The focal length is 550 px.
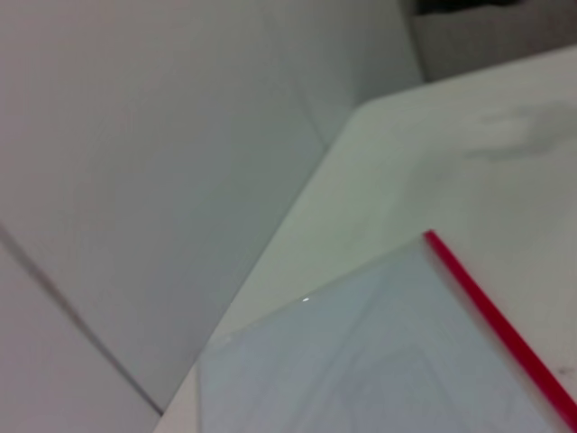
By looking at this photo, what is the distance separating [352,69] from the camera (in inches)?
30.50

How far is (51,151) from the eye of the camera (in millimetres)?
401

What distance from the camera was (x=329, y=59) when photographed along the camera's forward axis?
72.6 cm

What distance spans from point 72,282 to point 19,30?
182mm

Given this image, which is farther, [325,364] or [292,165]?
[292,165]

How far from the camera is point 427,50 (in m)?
0.994

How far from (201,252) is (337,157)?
0.806 ft

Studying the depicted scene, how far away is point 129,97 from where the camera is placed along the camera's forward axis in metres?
0.459

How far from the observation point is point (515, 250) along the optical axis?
1.377ft

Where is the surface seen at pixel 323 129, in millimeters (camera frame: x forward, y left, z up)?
(704, -52, 115)

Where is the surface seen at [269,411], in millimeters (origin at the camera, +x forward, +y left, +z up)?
(397, 10, -139)

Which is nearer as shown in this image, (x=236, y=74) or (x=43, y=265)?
(x=43, y=265)

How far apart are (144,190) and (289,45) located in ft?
0.944

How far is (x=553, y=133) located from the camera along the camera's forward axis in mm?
526

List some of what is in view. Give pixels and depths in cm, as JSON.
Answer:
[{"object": "zipper", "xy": [505, 329], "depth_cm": 36.7}]

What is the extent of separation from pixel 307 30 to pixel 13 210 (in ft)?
1.446

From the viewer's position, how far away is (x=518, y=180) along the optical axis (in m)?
0.489

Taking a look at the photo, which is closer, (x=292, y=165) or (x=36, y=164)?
(x=36, y=164)
